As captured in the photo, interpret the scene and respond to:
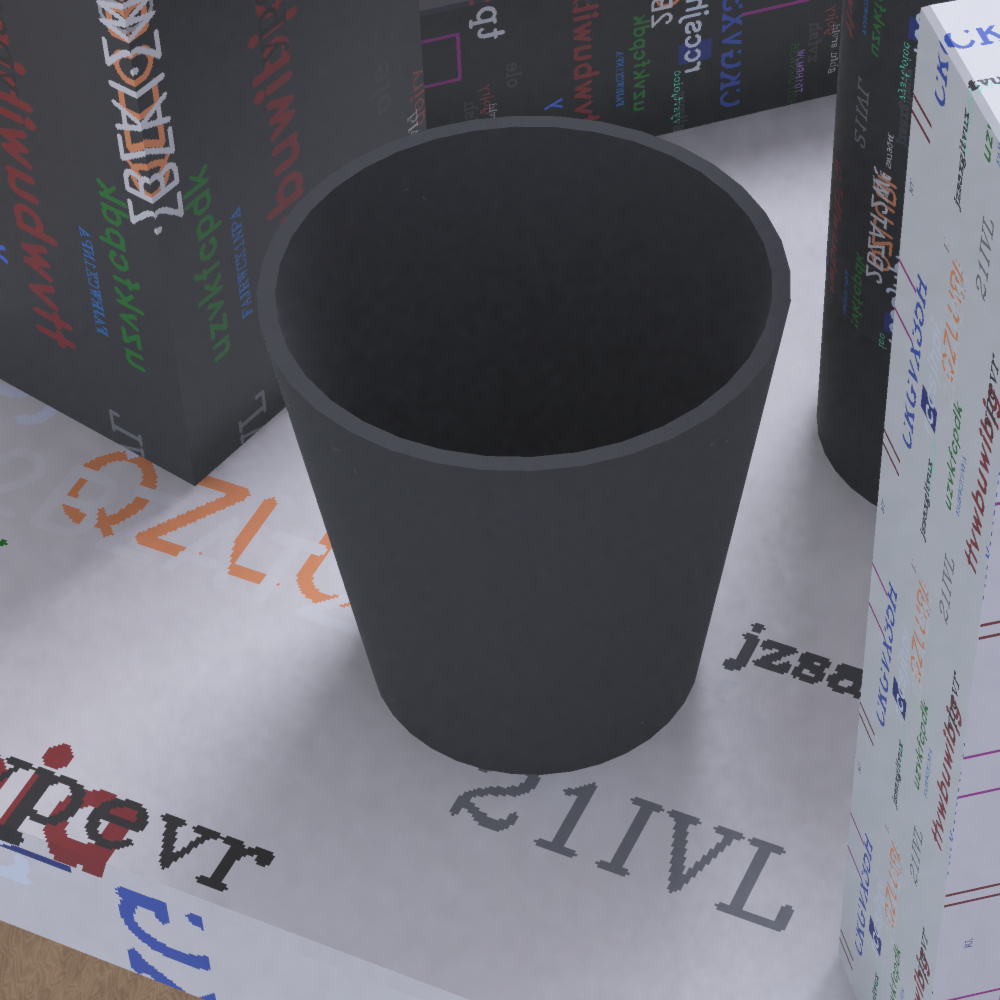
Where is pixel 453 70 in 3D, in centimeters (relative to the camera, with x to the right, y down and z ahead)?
(-1.0, -8.9, 60.7)

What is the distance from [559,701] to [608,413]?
62 millimetres

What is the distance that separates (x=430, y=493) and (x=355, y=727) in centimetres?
8.5

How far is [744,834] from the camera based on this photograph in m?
0.504

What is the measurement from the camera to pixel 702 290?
1.646 ft

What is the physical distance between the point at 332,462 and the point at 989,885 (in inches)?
4.84

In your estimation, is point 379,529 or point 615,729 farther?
point 615,729

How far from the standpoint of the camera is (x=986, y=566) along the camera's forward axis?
0.366 meters

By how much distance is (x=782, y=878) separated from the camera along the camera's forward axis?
498 millimetres

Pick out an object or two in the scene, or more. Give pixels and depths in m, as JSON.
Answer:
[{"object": "cup", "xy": [528, 353], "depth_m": 0.529}]

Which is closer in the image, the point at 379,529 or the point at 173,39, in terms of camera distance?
the point at 379,529

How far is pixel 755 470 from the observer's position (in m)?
0.566

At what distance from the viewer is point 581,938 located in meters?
0.490

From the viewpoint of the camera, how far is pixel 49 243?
0.546m

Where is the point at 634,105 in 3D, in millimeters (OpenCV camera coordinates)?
(29, -85, 629)

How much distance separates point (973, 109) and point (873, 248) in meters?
0.180

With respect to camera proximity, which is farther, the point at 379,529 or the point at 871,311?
the point at 871,311

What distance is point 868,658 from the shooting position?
430mm
